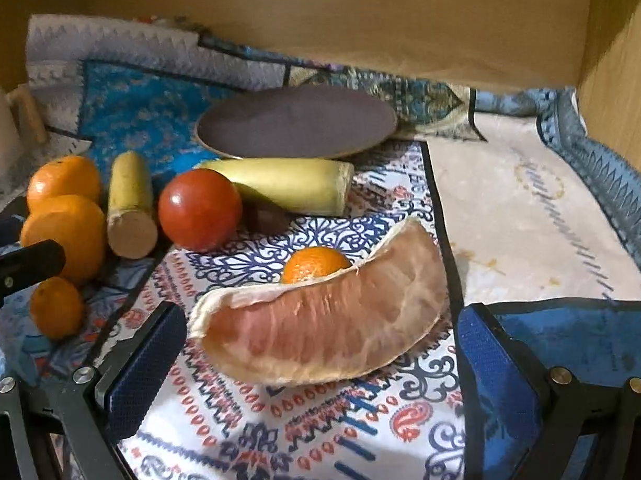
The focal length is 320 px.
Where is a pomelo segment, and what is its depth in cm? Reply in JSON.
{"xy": [325, 326], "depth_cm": 10.8}
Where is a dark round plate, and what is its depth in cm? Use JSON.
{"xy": [297, 122], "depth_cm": 31.4}
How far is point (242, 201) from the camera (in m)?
0.20
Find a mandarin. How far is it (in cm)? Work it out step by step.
Location: (315, 264)
Edge pixels: (282, 269), (345, 255)
Size in the image = sqrt((345 - 282)^2 + (269 - 255)^2) = 65 px
Physical size ≈ 2.8 cm
Depth = focal length * physical size / size in the image = 320 * 2.8 / 65 = 13.8 cm
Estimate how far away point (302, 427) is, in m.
0.10
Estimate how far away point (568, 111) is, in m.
0.30
